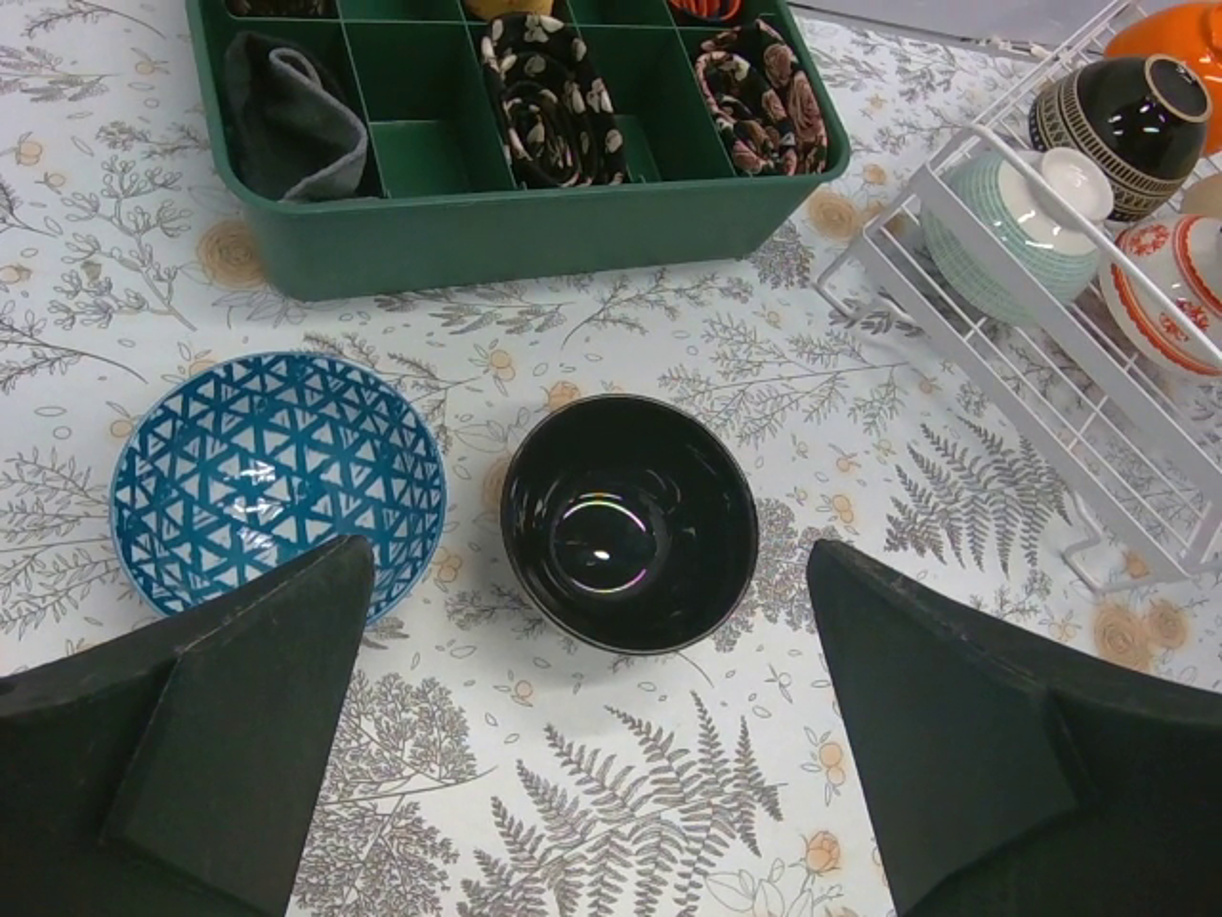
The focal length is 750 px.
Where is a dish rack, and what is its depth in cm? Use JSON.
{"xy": [1041, 377], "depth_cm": 49.3}
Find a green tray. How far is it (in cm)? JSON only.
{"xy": [443, 218], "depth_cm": 32.2}
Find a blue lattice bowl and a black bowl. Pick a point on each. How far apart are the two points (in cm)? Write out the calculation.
Blue lattice bowl: at (277, 453), depth ≈ 32.3 cm
Black bowl: at (631, 530), depth ≈ 35.8 cm
Offset across the image ≈ 15.8 cm
Depth offset = 35.8 - 32.3 = 3.5 cm
Straight-line distance = √(offset across the image² + depth offset²) = √(15.8² + 3.5²) = 16.2 cm
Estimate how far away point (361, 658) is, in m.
0.320
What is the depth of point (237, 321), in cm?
35.4
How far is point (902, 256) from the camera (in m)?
0.457
